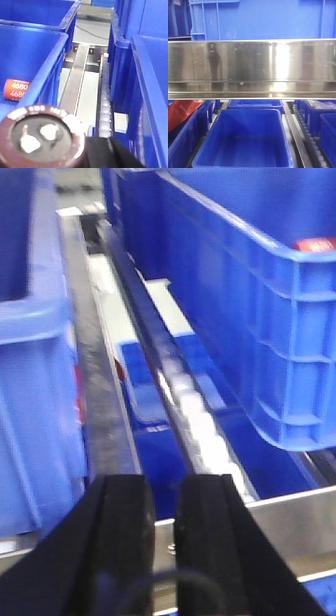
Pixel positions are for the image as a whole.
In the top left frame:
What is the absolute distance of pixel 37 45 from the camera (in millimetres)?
641

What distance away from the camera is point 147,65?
47.2 cm

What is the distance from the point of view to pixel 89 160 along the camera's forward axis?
3.89 inches

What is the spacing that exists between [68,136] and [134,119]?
17.49 inches

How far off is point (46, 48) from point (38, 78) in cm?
25.5

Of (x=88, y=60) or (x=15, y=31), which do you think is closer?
(x=15, y=31)

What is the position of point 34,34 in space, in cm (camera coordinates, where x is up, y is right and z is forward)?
(10.4, -10.3, 63.4)

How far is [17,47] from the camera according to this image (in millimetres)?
645

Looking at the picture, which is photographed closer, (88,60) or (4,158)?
(4,158)

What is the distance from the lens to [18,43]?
64.2cm

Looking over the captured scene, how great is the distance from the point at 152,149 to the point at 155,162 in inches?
0.95

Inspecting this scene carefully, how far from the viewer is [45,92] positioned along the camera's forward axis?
1.507 ft

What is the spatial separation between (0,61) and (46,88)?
0.248 meters

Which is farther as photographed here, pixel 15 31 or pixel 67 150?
pixel 15 31

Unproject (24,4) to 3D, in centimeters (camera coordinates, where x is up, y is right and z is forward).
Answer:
(28.1, -20.6, 105.5)

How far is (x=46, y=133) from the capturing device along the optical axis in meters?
0.097

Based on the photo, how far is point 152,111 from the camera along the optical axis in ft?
1.127
